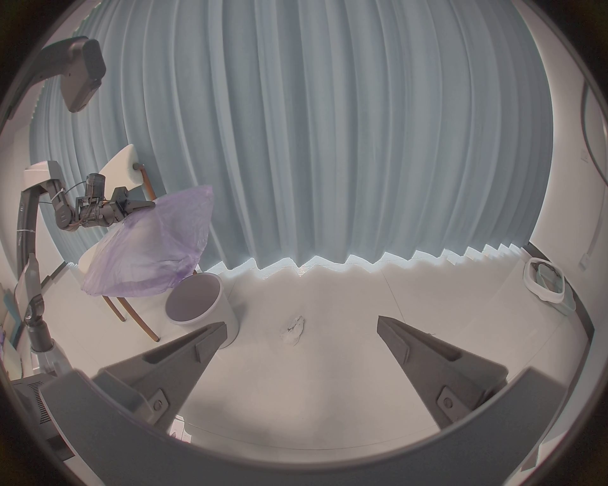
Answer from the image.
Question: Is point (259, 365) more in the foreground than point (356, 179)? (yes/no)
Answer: Yes.

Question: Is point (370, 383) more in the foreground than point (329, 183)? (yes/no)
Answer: Yes.

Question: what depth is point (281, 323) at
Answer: 590 millimeters.

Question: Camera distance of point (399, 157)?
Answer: 563 millimeters.

